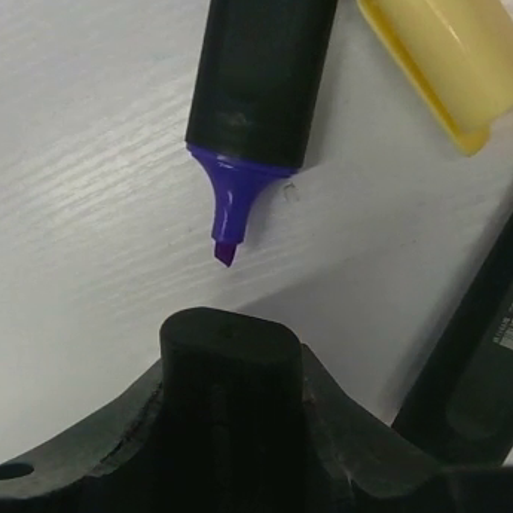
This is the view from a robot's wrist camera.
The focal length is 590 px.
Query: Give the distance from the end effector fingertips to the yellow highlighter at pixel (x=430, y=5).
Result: Roughly 9.0 centimeters.
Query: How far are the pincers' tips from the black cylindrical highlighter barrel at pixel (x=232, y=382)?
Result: 4.9 centimeters in a straight line.
